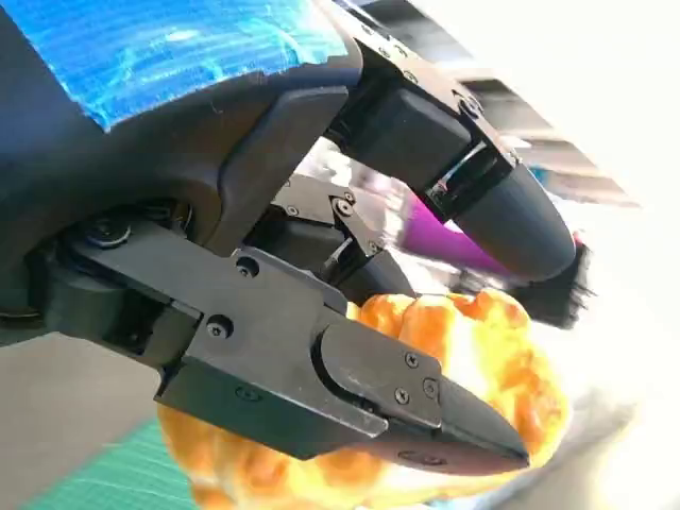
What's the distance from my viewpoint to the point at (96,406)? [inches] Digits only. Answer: 17.9
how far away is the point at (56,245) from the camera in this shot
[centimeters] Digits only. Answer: 5.8
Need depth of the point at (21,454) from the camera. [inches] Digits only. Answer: 14.3
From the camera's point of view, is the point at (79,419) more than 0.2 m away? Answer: Yes.
